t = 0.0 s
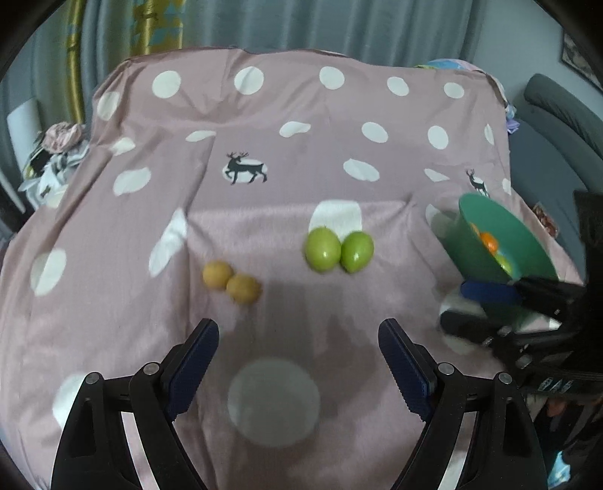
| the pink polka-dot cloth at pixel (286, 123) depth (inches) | 17.9 |
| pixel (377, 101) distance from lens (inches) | 18.8 |
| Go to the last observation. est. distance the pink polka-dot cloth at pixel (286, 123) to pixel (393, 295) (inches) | 16.8 |
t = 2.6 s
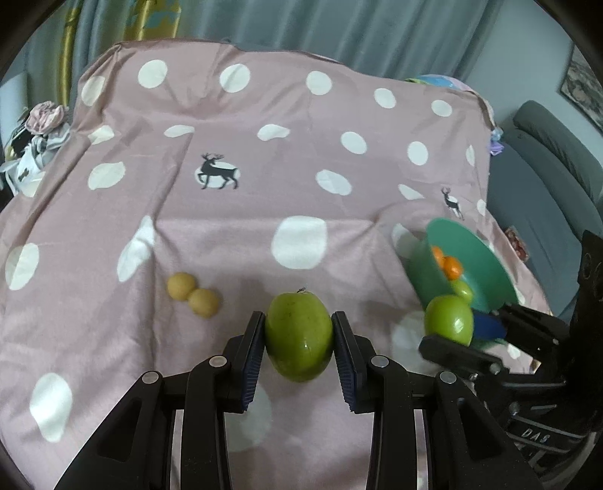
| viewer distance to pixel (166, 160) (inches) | 11.9 |
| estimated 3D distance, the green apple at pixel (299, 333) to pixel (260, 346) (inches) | 0.8 |
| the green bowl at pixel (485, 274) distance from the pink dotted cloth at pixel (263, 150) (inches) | 18.0 |
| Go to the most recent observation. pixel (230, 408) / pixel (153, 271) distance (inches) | 6.5 |
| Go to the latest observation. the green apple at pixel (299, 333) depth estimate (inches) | 3.8 |
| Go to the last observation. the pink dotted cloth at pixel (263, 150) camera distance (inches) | 15.5 |
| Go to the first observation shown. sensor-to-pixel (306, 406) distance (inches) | 5.8 |
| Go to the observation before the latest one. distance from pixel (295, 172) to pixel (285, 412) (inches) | 12.3 |
